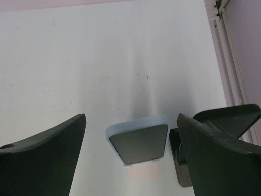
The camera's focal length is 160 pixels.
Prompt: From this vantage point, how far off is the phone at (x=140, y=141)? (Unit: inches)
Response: Approximately 7.9 inches.

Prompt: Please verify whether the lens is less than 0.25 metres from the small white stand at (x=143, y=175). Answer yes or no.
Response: No.

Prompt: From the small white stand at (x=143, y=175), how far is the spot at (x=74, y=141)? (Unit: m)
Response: Approximately 0.241 metres.

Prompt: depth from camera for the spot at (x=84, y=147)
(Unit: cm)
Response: Approximately 34.6 centimetres.

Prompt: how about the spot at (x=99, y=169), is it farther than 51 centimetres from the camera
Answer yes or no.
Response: No.

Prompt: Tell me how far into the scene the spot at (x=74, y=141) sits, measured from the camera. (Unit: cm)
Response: Approximately 12.2 centimetres.

